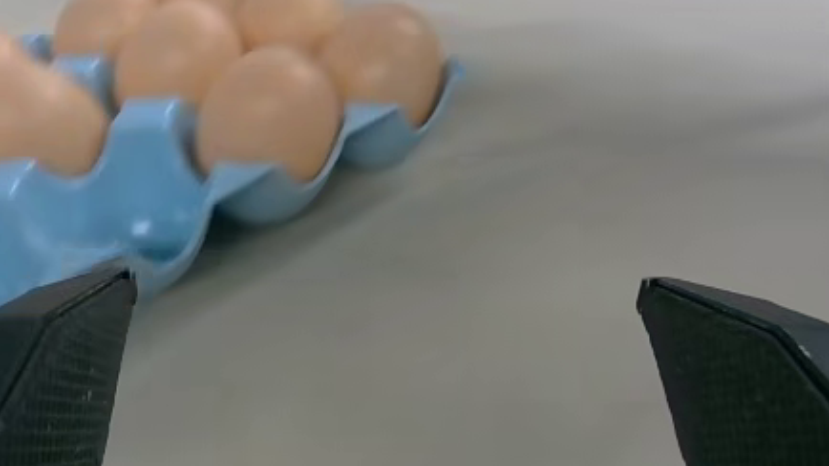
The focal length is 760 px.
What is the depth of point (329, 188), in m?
0.263
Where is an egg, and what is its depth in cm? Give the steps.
Position in the image: (270, 109)
Edges: (201, 106), (341, 117)
Apparent size = sqrt((341 - 201)^2 + (117 - 106)^2) = 140 px
True size: about 4.2 cm
Distance from the camera = focal length * true size / apparent size = 760 * 4.2 / 140 = 22.8 cm
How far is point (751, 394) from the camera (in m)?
0.077
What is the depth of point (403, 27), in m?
0.243
